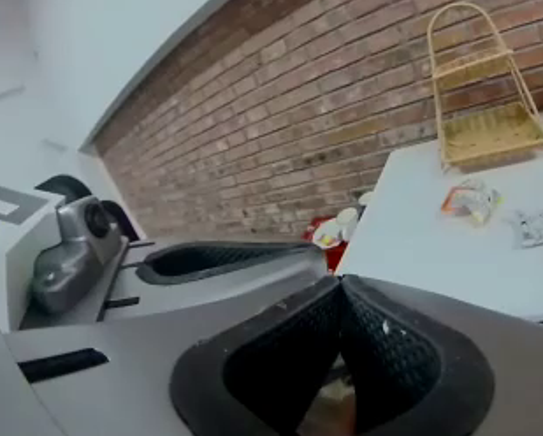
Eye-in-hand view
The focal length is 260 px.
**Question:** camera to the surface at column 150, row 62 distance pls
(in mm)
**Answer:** 1036 mm

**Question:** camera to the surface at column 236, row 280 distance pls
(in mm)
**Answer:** 118 mm

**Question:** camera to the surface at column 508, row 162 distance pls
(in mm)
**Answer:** 391 mm

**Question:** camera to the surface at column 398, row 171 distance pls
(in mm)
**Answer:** 626 mm

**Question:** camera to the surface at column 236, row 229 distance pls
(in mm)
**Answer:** 1532 mm

